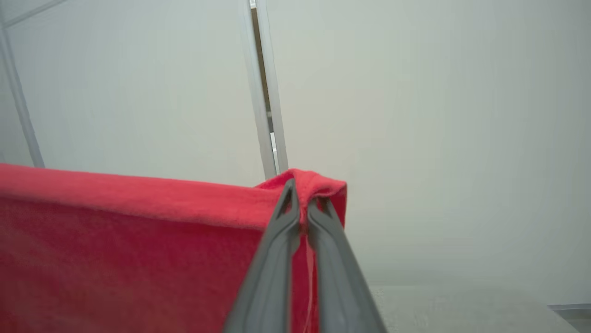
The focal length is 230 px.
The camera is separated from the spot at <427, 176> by sixty-four centimetres.
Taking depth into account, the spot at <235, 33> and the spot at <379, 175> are fifty-eight centimetres apart.
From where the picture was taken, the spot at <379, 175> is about sixty-six centimetres away.
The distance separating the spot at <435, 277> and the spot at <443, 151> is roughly thirty-nine centimetres.
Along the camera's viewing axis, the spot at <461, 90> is fifty-seven centimetres out.
